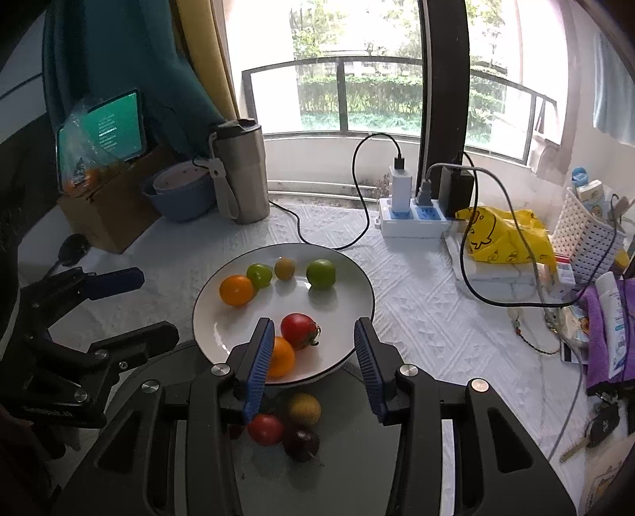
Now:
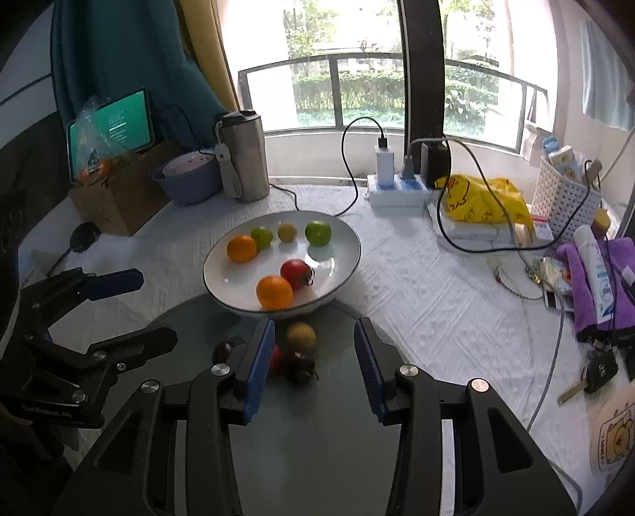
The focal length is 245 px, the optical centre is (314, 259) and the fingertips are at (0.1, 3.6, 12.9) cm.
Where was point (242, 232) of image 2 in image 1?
[237, 267]
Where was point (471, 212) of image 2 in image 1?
[496, 253]
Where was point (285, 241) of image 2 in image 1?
[286, 279]
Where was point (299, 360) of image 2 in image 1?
[302, 440]
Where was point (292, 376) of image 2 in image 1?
[294, 454]
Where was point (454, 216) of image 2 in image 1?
[476, 257]
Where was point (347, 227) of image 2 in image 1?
[357, 268]
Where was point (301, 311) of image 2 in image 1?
[305, 383]
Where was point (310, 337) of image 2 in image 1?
[315, 413]
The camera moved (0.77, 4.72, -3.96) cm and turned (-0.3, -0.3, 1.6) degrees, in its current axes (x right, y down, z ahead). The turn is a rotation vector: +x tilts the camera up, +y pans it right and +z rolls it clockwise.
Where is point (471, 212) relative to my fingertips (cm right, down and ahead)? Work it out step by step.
Same point in image 1: (496, 253)
Lens distortion: too large to triangulate
Depth ≈ 26.5 cm
Right of the camera ≈ 20.4 cm
Down from the camera ≈ -6.1 cm
Offset = (right, down, depth) - fingertips = (20.4, -6.1, 26.5) - (0.1, 3.6, 12.9) = (20.3, -9.7, 13.6) cm
If I closed now, would that point be between the fingertips? no
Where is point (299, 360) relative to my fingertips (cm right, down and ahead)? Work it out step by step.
Same point in image 1: (302, 440)
Lens distortion: too large to triangulate
Depth ≈ 17.4 cm
Right of the camera ≈ -1.1 cm
Down from the camera ≈ 7.7 cm
Offset = (right, down, depth) - fingertips = (-1.1, 7.7, 17.4) - (0.1, 3.6, 12.9) = (-1.2, 4.1, 4.5) cm
If I closed now, would that point be between the fingertips? no
